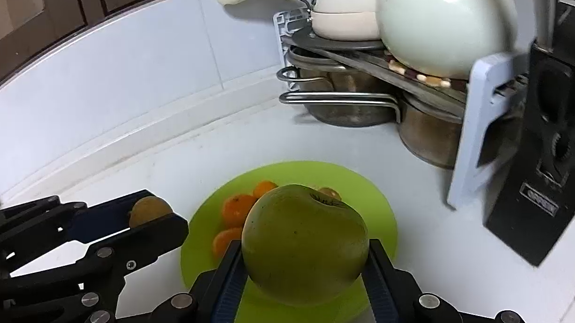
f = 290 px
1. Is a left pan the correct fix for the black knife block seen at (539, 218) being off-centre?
no
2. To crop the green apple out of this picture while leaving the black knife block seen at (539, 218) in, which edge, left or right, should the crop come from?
left
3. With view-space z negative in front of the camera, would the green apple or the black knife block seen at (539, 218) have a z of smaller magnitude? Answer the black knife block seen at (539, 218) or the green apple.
the green apple
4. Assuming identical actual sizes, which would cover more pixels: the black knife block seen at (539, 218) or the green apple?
the green apple
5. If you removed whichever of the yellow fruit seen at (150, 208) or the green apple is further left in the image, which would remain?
the green apple
